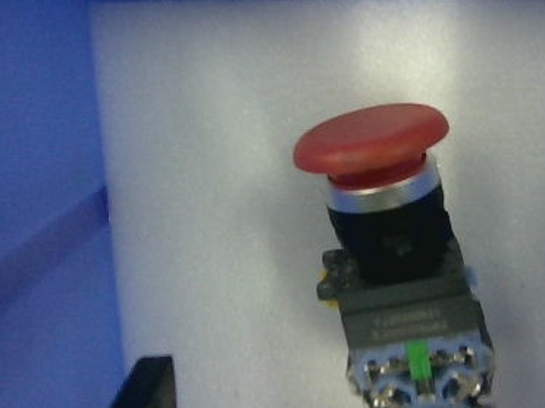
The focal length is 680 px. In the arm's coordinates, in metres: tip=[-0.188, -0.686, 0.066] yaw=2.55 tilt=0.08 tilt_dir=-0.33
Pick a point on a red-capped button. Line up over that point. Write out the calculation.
Red-capped button: at (391, 231)
Spot straight below the gripper: (380, 334)
Offset right in the picture ≈ 0.003 m
Offset up in the picture ≈ 0.027 m
Picture right, in the arm's axes = (cos(yaw), sin(yaw)) = (cos(2.55), sin(2.55)) = (-0.830, 0.558)
Picture up, in the arm's axes = (-sin(yaw), cos(yaw)) = (-0.558, -0.830)
Move = offset right * picture right + offset up * picture up = 0.003 * (-0.830, 0.558) + 0.027 * (-0.558, -0.830) = (-0.018, -0.021) m
Target = tip + move = (-0.188, -0.686) + (-0.018, -0.021) = (-0.206, -0.707) m
Distance to move = sqrt((-0.018)^2 + (-0.021)^2) = 0.028 m
Lined up already (within 0.02 m)? 0.028 >= 0.02, so no
